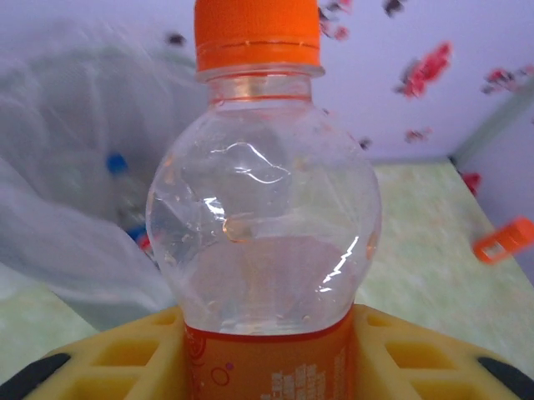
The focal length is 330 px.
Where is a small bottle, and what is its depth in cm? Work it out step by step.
Position in the image: (511, 239)
Edges: (499, 230), (512, 254)
Size in pixels = √((512 - 499)² + (254 - 230)²) = 27 px
Actual size ≈ 5.0 cm
Distance from the camera = focal length × actual size / size in pixels = 330 × 5.0 / 27 = 61.1 cm
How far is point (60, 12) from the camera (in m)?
0.389
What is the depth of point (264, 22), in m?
0.071
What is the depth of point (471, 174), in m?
0.857
